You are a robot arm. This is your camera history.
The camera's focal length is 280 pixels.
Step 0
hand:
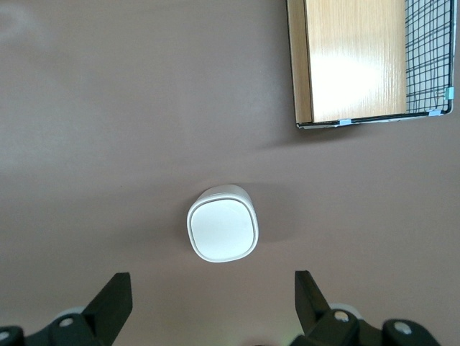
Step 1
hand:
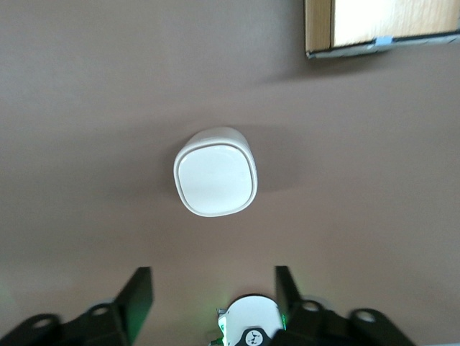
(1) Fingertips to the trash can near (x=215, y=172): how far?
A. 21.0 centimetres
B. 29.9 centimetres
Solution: B
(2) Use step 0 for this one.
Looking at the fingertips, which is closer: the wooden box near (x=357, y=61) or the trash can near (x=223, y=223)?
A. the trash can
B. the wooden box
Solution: A
